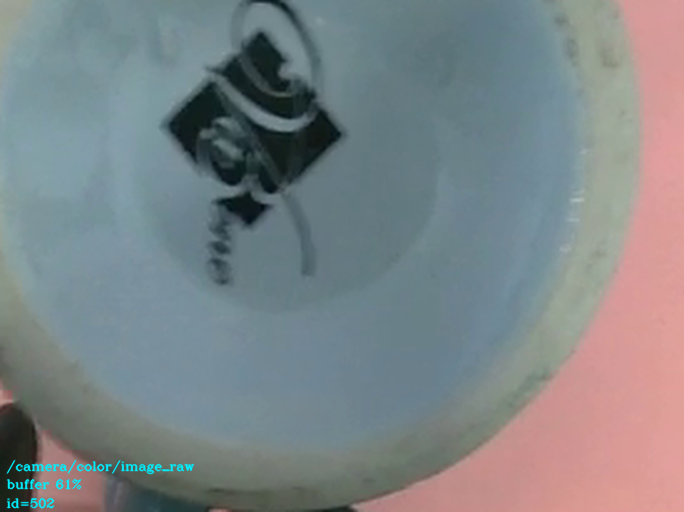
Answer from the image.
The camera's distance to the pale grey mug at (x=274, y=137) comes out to 9.4 cm.
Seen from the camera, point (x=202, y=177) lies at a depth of 9.2 cm.
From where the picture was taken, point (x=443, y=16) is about 9.6 cm away.
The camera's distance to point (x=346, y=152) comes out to 9.6 cm.
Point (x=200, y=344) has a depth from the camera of 9.2 cm.
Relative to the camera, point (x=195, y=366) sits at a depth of 9.2 cm.
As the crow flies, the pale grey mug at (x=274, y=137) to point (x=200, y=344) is 2.1 cm.
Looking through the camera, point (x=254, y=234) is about 9.4 cm away.
